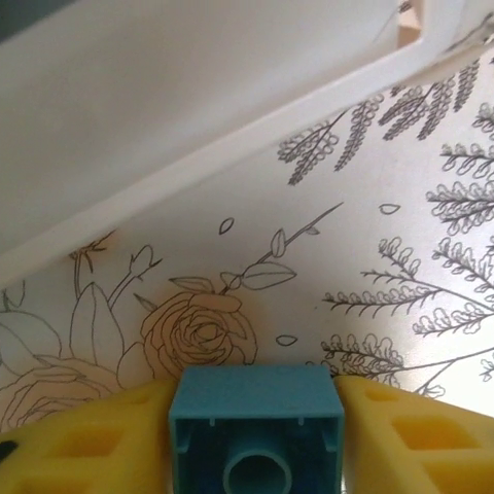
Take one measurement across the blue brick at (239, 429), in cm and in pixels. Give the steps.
Real size ≈ 3.1 cm
Edge pixels: (171, 429), (343, 429)
Size in pixels = 343 − 171 = 172 px
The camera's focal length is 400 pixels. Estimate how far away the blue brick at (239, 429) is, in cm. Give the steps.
Depth = focal length × real size / size in pixels = 400 × 3.1 / 172 = 7.2 cm
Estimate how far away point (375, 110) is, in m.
0.085
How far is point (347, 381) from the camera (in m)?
0.086
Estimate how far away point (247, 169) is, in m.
0.087
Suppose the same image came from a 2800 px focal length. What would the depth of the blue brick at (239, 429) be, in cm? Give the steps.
Depth = focal length × real size / size in pixels = 2800 × 3.1 / 172 = 50.5 cm
